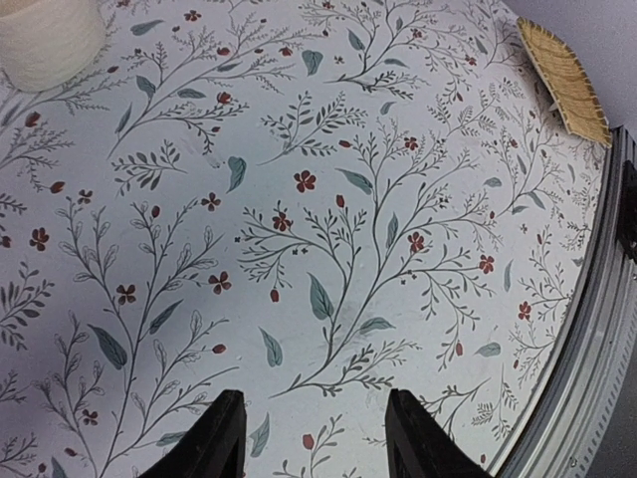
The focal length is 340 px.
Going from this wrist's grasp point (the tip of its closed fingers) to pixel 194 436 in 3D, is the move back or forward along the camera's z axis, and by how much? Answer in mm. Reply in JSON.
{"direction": "back", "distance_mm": 28}

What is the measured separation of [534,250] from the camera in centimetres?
28.7

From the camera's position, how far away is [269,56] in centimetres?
26.7

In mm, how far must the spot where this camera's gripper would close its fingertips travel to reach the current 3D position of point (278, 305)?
123

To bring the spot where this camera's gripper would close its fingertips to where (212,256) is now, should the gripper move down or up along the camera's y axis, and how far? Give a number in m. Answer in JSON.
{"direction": "up", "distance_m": 0.038}

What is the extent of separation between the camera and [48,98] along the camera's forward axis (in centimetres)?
20.6

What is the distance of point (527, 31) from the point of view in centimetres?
37.9

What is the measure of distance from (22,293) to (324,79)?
0.291m

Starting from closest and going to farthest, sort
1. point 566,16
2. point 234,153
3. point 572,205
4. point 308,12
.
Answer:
point 234,153
point 308,12
point 572,205
point 566,16

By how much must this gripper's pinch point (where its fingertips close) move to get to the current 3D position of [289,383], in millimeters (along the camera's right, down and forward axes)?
(-17, 43, 108)

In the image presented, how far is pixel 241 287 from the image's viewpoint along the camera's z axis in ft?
0.693

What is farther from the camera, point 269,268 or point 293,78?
point 293,78

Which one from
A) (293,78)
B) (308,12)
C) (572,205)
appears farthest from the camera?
(572,205)

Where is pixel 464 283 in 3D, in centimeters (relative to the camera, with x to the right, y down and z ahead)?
(12.0, 3.9, 25.4)

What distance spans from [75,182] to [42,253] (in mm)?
55

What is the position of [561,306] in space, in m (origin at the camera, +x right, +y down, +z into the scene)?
(0.253, 0.074, 0.281)

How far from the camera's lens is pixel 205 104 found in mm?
239

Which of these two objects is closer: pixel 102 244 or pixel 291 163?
pixel 102 244

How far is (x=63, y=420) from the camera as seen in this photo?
155mm

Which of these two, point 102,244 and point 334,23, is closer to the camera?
point 102,244

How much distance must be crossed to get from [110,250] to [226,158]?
0.102 m

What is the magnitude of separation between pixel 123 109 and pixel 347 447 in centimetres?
29.5

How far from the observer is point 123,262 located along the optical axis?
195 mm

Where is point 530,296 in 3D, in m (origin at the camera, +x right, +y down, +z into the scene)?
(0.201, 0.058, 0.271)

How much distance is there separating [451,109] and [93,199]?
1.065ft

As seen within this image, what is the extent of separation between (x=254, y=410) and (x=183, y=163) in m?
0.172

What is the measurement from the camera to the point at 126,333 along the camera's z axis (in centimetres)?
18.4
